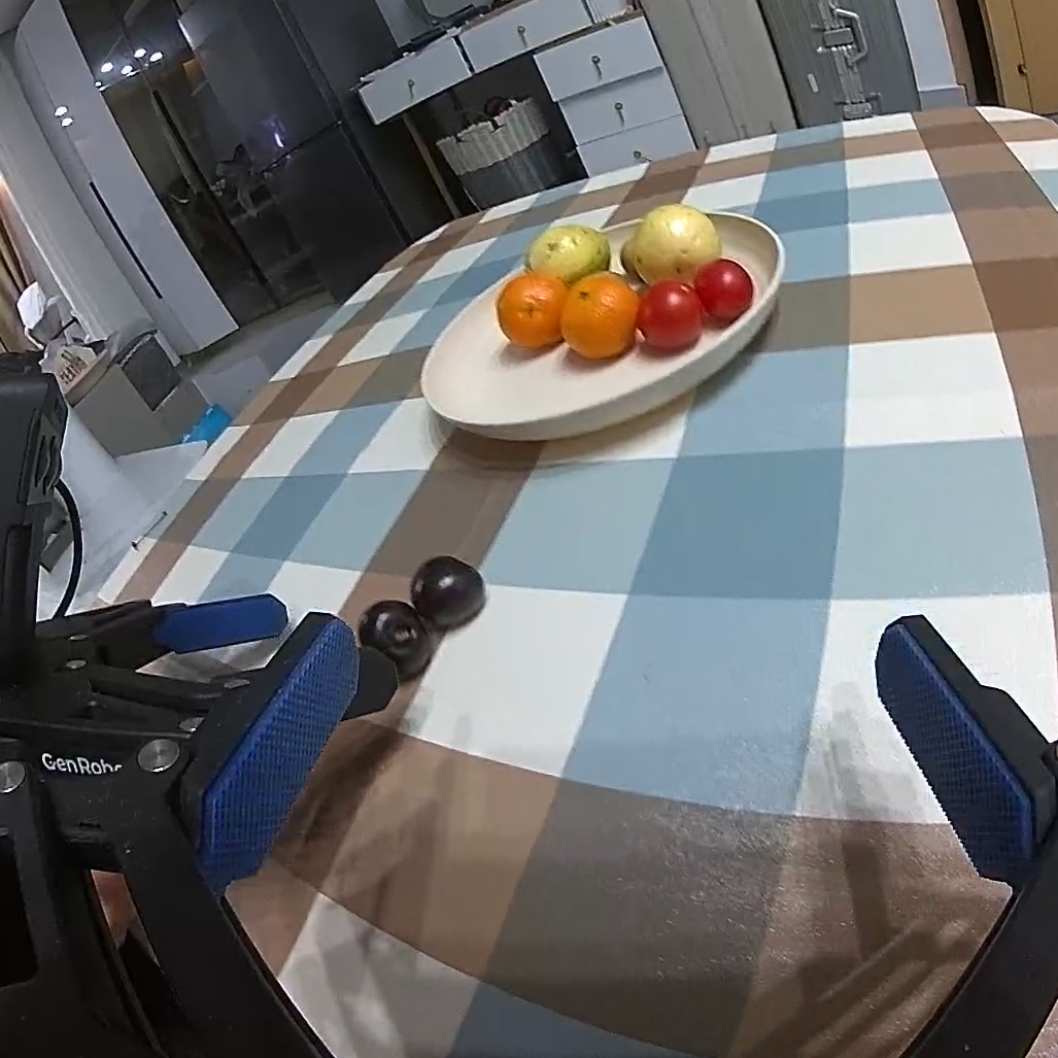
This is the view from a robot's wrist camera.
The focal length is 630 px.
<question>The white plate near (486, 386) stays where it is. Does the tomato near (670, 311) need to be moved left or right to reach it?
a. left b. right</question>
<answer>a. left</answer>
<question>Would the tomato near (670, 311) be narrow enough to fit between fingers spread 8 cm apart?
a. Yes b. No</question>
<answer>a. Yes</answer>
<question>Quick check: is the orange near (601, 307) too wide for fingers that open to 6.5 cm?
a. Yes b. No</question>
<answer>b. No</answer>
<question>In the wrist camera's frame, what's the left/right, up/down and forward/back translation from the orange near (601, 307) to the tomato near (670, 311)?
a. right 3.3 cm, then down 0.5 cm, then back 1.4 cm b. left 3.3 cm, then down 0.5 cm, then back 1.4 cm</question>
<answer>a. right 3.3 cm, then down 0.5 cm, then back 1.4 cm</answer>
